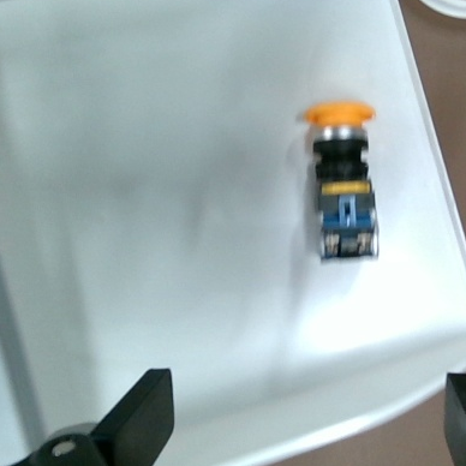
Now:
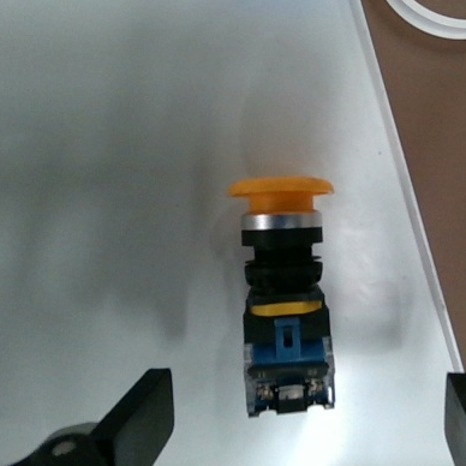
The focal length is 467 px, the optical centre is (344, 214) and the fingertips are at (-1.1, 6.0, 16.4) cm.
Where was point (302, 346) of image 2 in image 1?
[357, 214]
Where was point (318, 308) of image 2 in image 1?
[367, 190]
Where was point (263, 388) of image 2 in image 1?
[330, 243]
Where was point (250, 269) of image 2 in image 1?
[319, 168]
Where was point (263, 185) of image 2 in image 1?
[327, 110]
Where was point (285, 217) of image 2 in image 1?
[342, 132]
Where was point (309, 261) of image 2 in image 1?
[359, 161]
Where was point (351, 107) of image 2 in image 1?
[386, 61]
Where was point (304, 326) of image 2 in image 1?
[358, 201]
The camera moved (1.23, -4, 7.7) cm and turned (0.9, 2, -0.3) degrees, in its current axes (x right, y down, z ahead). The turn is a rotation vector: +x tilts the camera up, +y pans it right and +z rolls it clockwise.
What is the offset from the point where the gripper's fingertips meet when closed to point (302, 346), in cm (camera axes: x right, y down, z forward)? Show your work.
In image 1: (357, 214)
Lens distortion: small
Corrected for the turn = (357, 214) rotated by (-0.9, -2, 0.3) degrees = (341, 221)
Shift in y = 221 - 346 = -125 px
Pixels from centre = 221 - 214 = 7 px
Depth = (focal length * move down - pixels from centre * move ahead) / shift = (467 * (-4) - 7 * 7.7) / (-125) = (-1868 - 53.9) / (-125) = -1921.9 / (-125) = 15.4 cm
Right of the camera = (x - centre x) * depth / focal length = (302 - 344) * 15.4 / 467 = -1.4 cm
Down from the camera = (y - centre y) * depth / focal length = (346 - 214) * 15.4 / 467 = 4.4 cm
From the fingertips = (right, down, depth) - fingertips = (-1.4, 4.4, 15.4) - (-1.1, 6.0, 16.4) = (-0.3, -1.6, -1.0) cm
Is that point where the fingertips would close? maybe
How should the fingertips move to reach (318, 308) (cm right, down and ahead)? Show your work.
In image 1: (367, 190)
Lens distortion: small
Corrected for the turn = (367, 190) rotated by (-0.9, -2, 0.3) degrees = (351, 197)
Shift in y = 197 - 308 = -111 px
Pixels from centre = 197 - 214 = -17 px
Depth = (focal length * move down - pixels from centre * move ahead) / shift = (467 * (-4) - (-17) * 7.7) / (-111) = (-1868 - (-130.9)) / (-111) = -1737.1 / (-111) = 15.6 cm
Right of the camera = (x - centre x) * depth / focal length = (318 - 344) * 15.6 / 467 = -0.9 cm
Down from the camera = (y - centre y) * depth / focal length = (308 - 214) * 15.6 / 467 = 3.1 cm
From the fingertips = (right, down, depth) - fingertips = (-0.9, 3.1, 15.6) - (-1.1, 6.0, 16.4) = (0.2, -2.9, -0.8) cm
Is that point where the fingertips would close? no
